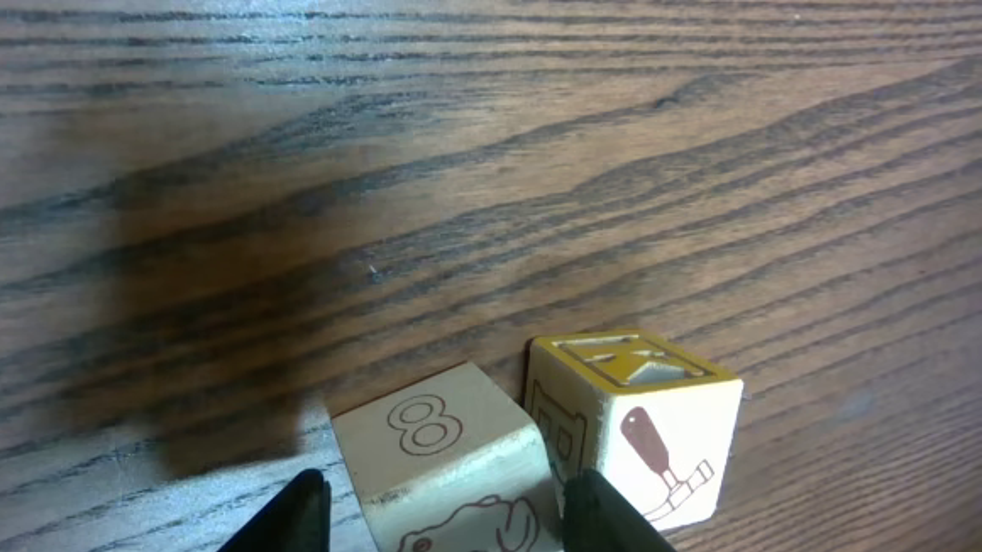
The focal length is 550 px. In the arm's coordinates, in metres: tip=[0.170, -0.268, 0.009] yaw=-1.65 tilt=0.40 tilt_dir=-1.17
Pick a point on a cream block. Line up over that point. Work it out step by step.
Cream block: pixel (439, 483)
Where the gripper would land: (436, 500)
Error right in the picture ≈ -0.002 m
Error up in the picture ≈ 0.009 m
Picture right, in the arm's axes = (cos(yaw), sin(yaw)) = (cos(-1.65), sin(-1.65)) = (-0.079, -0.997)
Picture up, in the arm's axes = (-sin(yaw), cos(yaw)) = (0.997, -0.079)
Move = error right × picture right + error up × picture up = -0.002 × (-0.079, -0.997) + 0.009 × (0.997, -0.079) = (0.009, 0.001) m
Goal = tip + move = (0.170, -0.268) + (0.009, 0.001) = (0.179, -0.267) m
Length of the move = √(0.009² + 0.001²) = 0.009 m
Already lined up (within 0.02 m)? 0.009 < 0.02, so yes
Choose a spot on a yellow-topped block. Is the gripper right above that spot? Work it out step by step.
Yellow-topped block: pixel (637, 422)
Where the gripper would land: (436, 500)
Error right in the picture ≈ 0.033 m
Error up in the picture ≈ 0.015 m
Picture right, in the arm's axes = (cos(yaw), sin(yaw)) = (cos(-1.65), sin(-1.65)) = (-0.079, -0.997)
Picture up, in the arm's axes = (-sin(yaw), cos(yaw)) = (0.997, -0.079)
Move = error right × picture right + error up × picture up = 0.033 × (-0.079, -0.997) + 0.015 × (0.997, -0.079) = (0.012, -0.034) m
Goal = tip + move = (0.170, -0.268) + (0.012, -0.034) = (0.182, -0.302) m
Length of the move = √(0.012² + (-0.034)²) = 0.036 m
Lined up (within 0.02 m)? 0.036 ≥ 0.02, so no
